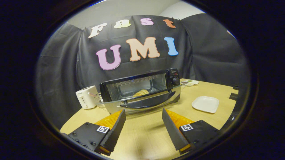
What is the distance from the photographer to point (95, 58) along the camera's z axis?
651mm

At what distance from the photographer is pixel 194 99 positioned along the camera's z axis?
338 millimetres

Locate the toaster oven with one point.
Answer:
[139,85]

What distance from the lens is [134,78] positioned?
0.258m

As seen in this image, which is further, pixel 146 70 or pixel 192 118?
pixel 146 70

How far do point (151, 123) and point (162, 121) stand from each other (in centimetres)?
4.6

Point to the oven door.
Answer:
[142,101]

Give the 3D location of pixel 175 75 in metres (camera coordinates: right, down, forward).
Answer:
(0.140, -0.036, 0.304)

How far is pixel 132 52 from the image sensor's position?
2.300 ft

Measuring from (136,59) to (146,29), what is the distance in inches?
19.50

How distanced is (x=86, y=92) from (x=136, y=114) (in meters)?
0.362

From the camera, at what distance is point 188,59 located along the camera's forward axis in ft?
2.816

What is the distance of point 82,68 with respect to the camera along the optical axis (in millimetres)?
645

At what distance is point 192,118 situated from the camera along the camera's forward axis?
0.672 feet

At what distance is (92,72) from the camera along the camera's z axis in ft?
2.239

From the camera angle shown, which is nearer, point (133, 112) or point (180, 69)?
point (133, 112)

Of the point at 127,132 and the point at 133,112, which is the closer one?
the point at 127,132

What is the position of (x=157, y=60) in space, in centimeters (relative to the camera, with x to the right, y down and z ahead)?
(15.3, -29.2, 77.5)

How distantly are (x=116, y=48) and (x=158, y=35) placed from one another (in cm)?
53.6
